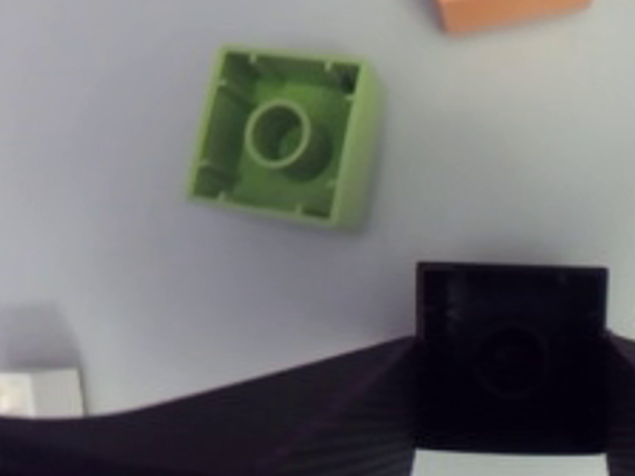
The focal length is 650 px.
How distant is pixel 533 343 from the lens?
0.096 meters

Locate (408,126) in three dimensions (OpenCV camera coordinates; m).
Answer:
(0.019, -0.024, 0.136)

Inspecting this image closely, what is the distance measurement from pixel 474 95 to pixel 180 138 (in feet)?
0.229

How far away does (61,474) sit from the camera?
4.5 centimetres

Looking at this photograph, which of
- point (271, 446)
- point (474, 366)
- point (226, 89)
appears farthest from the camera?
point (226, 89)

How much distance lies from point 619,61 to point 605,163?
23mm

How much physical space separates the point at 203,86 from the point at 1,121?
0.230ft

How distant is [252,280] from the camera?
0.144 m

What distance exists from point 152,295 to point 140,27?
0.067m

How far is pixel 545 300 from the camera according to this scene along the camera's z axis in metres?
0.097

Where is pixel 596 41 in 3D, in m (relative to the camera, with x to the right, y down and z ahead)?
(0.059, -0.043, 0.125)

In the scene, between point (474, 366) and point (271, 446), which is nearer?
point (271, 446)

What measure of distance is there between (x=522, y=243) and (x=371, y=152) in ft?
0.118

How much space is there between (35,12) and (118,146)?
5.7cm

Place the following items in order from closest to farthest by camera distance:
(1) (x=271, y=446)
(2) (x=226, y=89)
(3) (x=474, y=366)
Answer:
(1) (x=271, y=446) → (3) (x=474, y=366) → (2) (x=226, y=89)

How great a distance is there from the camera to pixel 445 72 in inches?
5.31

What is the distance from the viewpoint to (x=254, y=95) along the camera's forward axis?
13.5cm

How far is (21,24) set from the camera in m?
0.175

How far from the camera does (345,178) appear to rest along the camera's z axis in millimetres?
116

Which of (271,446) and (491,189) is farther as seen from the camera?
(491,189)

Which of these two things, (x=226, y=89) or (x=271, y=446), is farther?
(x=226, y=89)

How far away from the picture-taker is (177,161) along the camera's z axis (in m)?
0.152

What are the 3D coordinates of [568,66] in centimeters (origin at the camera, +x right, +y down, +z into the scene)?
(5.2, -3.7, 12.7)
